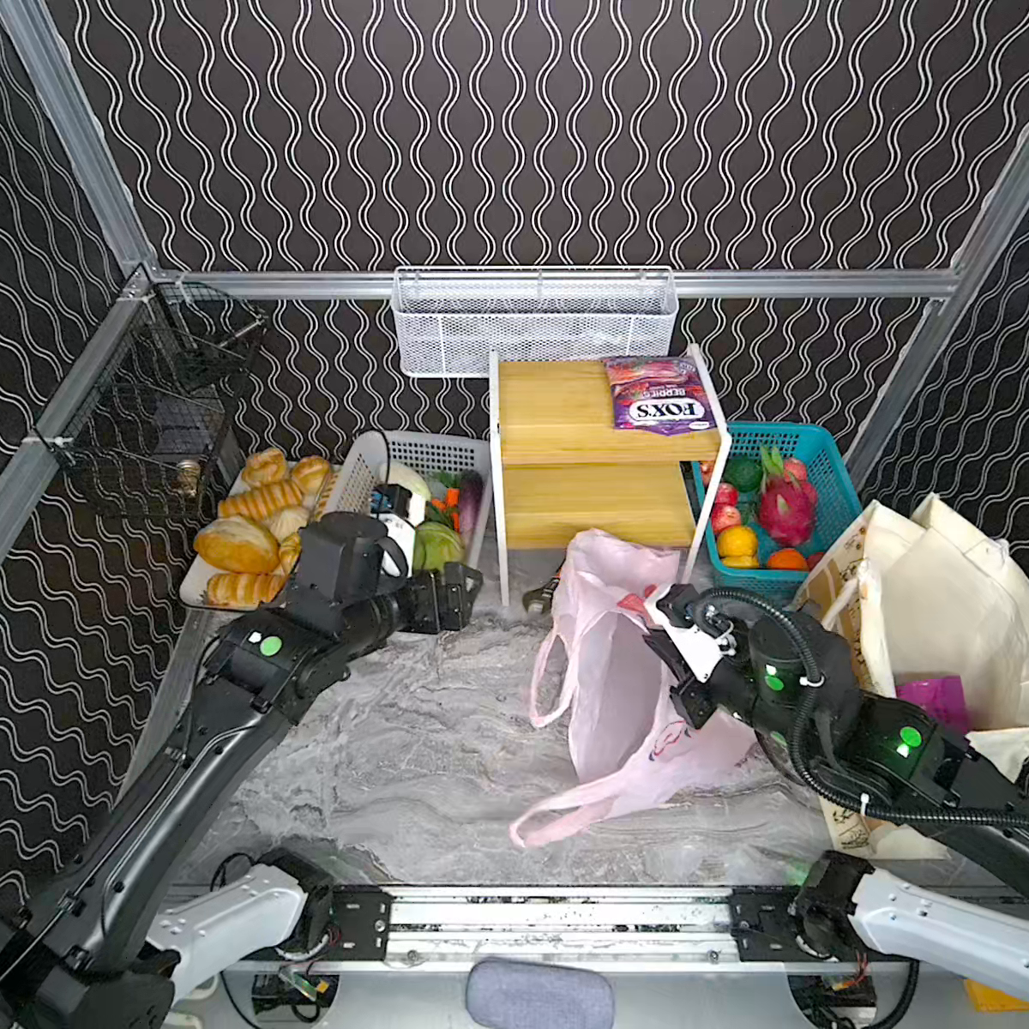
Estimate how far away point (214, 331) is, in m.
1.030
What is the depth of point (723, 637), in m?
0.557
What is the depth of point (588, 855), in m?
0.813
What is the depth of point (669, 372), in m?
0.846
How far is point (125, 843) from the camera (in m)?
0.406
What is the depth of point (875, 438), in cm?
116.2
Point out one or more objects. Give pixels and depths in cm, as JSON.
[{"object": "purple Fox's candy bag top", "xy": [658, 395], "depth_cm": 82.0}]
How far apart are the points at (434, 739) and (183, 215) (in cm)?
81.6
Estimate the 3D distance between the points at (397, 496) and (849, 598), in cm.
54.4
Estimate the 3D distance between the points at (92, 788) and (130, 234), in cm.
74.5
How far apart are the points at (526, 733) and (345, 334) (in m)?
0.698
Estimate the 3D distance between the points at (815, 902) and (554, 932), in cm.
29.8
